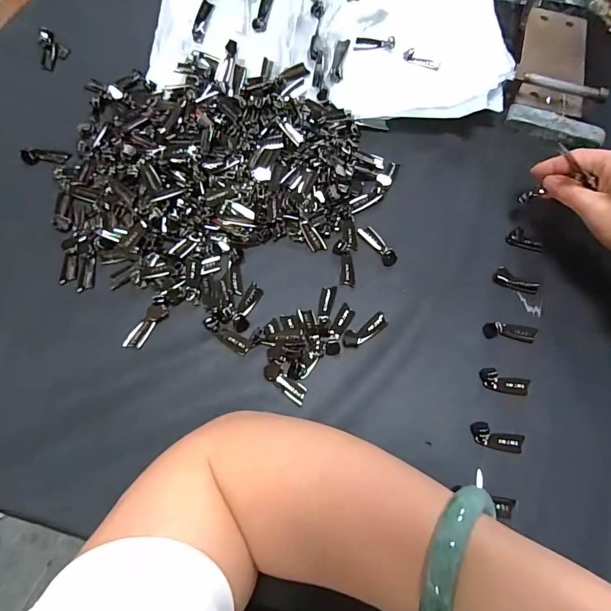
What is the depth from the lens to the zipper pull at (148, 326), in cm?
31.3
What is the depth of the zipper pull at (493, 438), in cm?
29.1
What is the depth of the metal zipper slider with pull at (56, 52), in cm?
42.7
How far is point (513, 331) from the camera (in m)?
0.325
